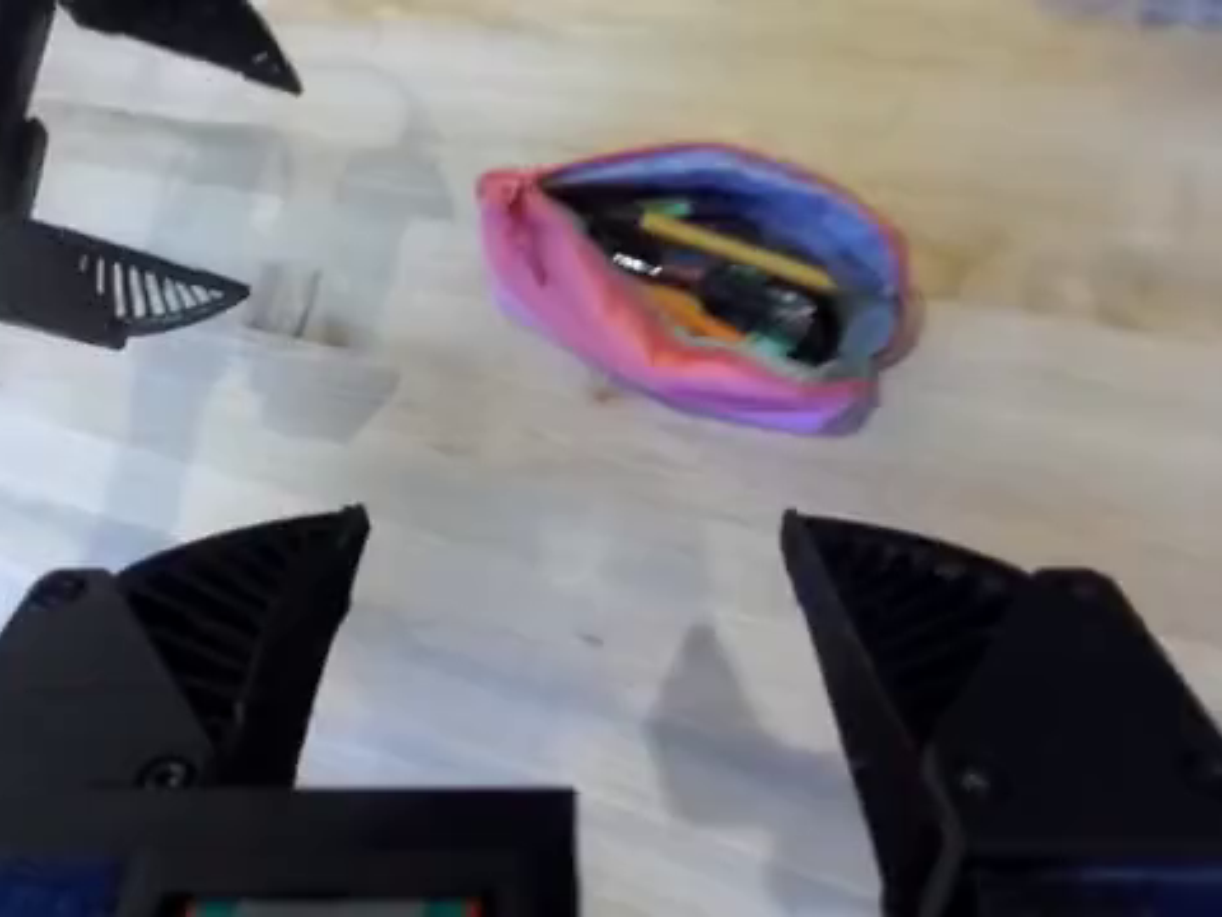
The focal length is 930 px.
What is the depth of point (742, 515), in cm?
46.5
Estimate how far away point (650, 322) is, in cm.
43.0
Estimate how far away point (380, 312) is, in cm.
55.7
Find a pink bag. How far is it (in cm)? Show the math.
Location: (566, 291)
Endpoints: (652, 393), (733, 149)
Size in the image = √((733 − 652)² + (393 − 149)²) = 257 px
Actual size ≈ 11.5 cm
Depth = focal length × actual size / size in the image = 930 × 11.5 / 257 = 41.6 cm
